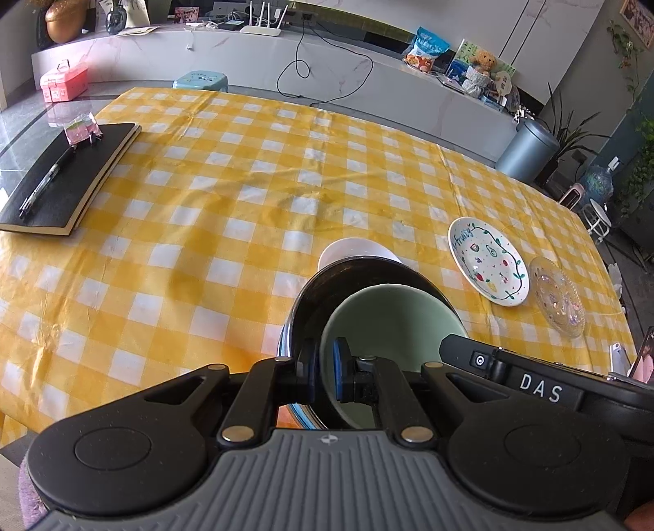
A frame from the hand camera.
Find the distance between the pale green bowl located at <393, 323> and the camera. (in mm)
Answer:
186 mm or so.
What's the camera's distance to the grey bin located at <527, 149> in mm?
Answer:
Roughly 1327 mm.
What's the distance from my viewpoint to the blue stool located at <200, 80> in mm?
Answer:
I'd say 1031 mm.
the depth at the larger black bowl located at <327, 294> in mm?
Answer:
The depth is 181 mm.
